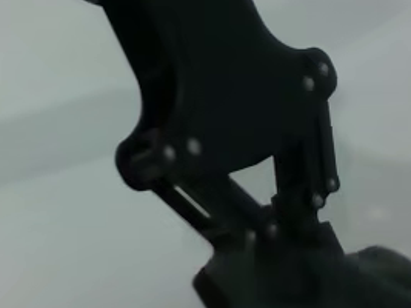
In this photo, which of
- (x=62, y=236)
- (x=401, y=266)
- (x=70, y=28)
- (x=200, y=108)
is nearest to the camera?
(x=200, y=108)

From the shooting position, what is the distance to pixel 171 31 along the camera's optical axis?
0.301 meters

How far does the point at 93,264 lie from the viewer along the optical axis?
420 millimetres

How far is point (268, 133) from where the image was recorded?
12.21 inches

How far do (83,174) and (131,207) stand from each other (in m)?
0.039

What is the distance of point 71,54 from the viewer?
0.568m

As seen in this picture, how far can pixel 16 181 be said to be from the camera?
0.476m

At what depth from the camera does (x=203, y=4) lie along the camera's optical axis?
1.000ft

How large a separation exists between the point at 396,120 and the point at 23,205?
7.50 inches

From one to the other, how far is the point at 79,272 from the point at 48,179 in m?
0.073

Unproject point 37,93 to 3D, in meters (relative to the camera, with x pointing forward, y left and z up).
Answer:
(0.539, 0.098, 0.035)

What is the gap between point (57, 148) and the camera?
493mm

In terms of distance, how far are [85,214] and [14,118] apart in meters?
0.104

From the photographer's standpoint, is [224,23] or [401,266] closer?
[224,23]

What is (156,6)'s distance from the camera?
30.0 centimetres

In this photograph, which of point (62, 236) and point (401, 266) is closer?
point (401, 266)

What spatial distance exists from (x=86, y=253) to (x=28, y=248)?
30 mm

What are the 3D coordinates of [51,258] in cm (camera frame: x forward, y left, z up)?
(42.6, 7.1, -4.8)

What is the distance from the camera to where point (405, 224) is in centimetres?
41.2

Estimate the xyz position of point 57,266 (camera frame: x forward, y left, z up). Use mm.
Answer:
(421, 67, -51)

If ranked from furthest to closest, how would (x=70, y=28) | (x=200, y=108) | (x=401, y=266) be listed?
(x=70, y=28) → (x=401, y=266) → (x=200, y=108)

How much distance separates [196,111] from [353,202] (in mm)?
148
